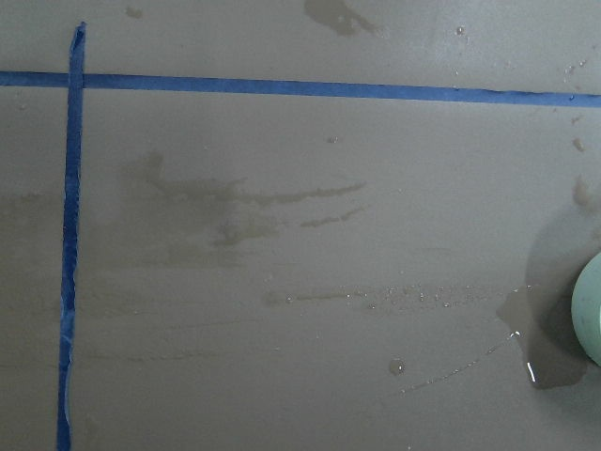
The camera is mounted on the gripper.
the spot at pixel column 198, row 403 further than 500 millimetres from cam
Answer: nope
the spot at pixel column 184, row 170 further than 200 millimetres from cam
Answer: yep
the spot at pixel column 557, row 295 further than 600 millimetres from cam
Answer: nope
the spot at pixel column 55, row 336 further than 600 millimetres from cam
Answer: nope
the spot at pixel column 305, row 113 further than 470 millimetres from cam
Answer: nope
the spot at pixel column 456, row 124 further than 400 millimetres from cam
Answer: nope
